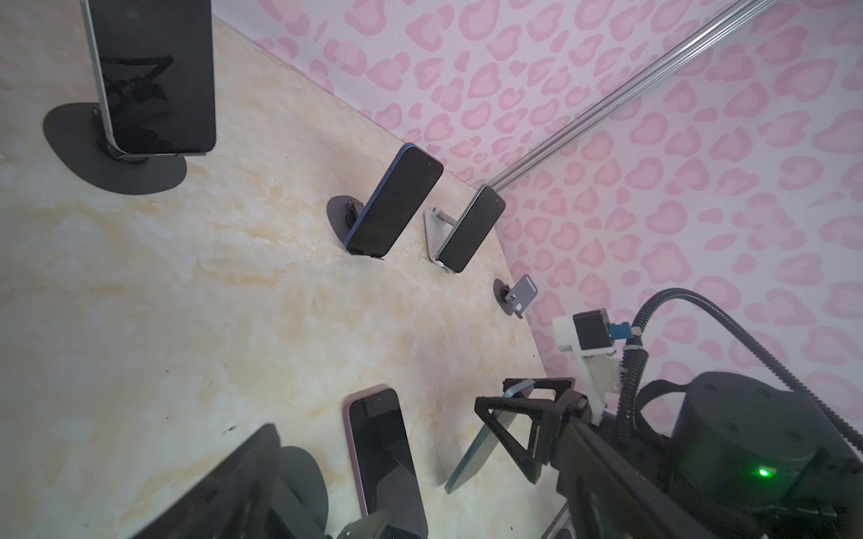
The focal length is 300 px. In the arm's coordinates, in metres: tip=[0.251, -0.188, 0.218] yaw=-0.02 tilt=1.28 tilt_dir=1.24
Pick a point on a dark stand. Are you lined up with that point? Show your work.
Dark stand: pixel (343, 206)
Going straight down, the gripper lands at: (195, 493)
Error right in the picture: about 0.055 m
Error up in the picture: about 0.316 m
Picture right, in the arm's axes = (cos(yaw), sin(yaw)) = (cos(-0.02), sin(-0.02)) = (1.000, -0.020)
Picture up, in the arm's axes = (-sin(yaw), cos(yaw)) = (0.020, 1.000)
Move = error right * picture right + error up * picture up = 0.055 * (1.000, -0.020) + 0.316 * (0.020, 1.000) = (0.061, 0.315) m
Goal = tip + move = (0.251, -0.188) + (0.061, 0.315) = (0.312, 0.127) m
Distance to move = sqrt(0.061^2 + 0.315^2) = 0.321 m
Lined up (within 0.02 m)? 0.321 >= 0.02, so no
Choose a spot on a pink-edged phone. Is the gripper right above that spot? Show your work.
Pink-edged phone: pixel (384, 474)
Going straight down, the gripper lands at: (195, 493)
Error right in the picture: about 0.160 m
Error up in the picture: about 0.022 m
Picture right, in the arm's axes = (cos(yaw), sin(yaw)) = (cos(-0.02), sin(-0.02)) = (1.000, -0.020)
Picture up, in the arm's axes = (-sin(yaw), cos(yaw)) = (0.020, 1.000)
Move = error right * picture right + error up * picture up = 0.160 * (1.000, -0.020) + 0.022 * (0.020, 1.000) = (0.160, 0.019) m
Goal = tip + move = (0.251, -0.188) + (0.160, 0.019) = (0.411, -0.169) m
Distance to move = sqrt(0.160^2 + 0.019^2) = 0.161 m
Lined up (within 0.02 m)? 0.161 >= 0.02, so no
